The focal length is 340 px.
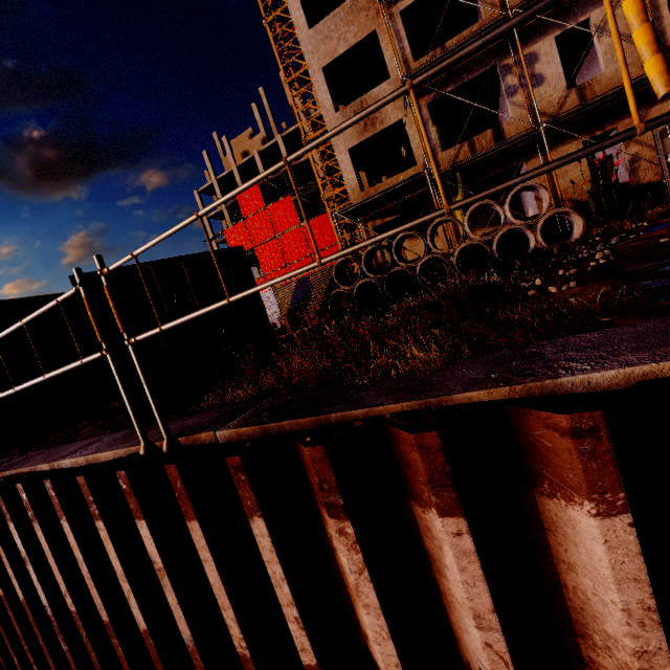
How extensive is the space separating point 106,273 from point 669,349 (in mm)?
3025

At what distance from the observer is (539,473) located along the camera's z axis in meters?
1.22

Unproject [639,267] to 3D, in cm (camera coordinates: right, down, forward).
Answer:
(275, -61, 303)

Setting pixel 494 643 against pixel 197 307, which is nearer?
pixel 494 643

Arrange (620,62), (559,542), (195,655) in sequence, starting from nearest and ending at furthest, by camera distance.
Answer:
(620,62)
(559,542)
(195,655)

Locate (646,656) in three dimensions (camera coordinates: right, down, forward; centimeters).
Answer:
(103, 107, 111)

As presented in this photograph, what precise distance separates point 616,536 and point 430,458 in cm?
60

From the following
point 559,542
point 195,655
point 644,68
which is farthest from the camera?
point 644,68

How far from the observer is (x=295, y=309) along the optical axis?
1597 centimetres

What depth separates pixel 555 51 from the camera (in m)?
12.8

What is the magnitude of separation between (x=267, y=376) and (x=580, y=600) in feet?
9.75

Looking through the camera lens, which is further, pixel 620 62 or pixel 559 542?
pixel 559 542

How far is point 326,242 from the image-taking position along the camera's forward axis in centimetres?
4159

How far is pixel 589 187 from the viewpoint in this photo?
13203mm

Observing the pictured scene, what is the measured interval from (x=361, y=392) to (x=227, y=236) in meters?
49.9

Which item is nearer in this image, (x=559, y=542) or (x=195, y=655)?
(x=559, y=542)

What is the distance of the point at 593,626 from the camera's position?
4.07ft

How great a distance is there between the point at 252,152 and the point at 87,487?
184ft

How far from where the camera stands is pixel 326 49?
1605cm

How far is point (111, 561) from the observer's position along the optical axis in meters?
2.69

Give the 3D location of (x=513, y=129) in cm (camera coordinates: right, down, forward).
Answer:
(735, -847, 1379)

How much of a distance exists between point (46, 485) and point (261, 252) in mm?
45527

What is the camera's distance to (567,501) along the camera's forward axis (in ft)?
3.79
